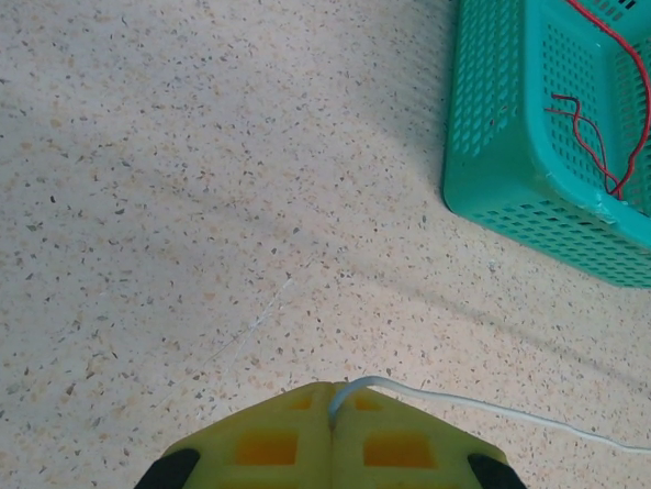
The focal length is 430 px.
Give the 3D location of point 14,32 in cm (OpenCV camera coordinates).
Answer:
(-15.3, -10.4, 21.0)

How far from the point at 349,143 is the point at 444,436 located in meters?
0.234

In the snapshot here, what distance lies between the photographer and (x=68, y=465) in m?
0.170

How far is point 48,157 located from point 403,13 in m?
0.279

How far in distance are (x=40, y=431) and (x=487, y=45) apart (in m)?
0.321

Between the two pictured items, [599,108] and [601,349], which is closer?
[601,349]

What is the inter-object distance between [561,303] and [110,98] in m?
0.334

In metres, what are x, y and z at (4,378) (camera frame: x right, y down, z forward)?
(-0.129, 0.054, 0.170)

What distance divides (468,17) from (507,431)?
0.997 ft

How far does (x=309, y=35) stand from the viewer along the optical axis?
292 millimetres

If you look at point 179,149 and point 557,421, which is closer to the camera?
point 179,149

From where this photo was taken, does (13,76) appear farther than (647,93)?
No

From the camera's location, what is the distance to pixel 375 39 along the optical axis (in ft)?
1.046

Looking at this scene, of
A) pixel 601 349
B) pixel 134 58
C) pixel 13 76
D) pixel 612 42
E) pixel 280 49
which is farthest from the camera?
pixel 612 42

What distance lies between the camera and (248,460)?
0.234ft

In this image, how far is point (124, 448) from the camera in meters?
0.180

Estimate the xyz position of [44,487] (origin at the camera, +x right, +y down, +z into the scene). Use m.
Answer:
(-0.110, 0.095, 0.165)

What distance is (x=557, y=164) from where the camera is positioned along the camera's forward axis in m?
0.192

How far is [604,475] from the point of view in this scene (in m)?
0.294

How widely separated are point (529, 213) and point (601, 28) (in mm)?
316

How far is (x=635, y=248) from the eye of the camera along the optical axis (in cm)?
25.1

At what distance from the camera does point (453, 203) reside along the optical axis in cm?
28.7

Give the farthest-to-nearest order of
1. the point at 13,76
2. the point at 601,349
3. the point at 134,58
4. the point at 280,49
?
the point at 601,349 → the point at 280,49 → the point at 134,58 → the point at 13,76
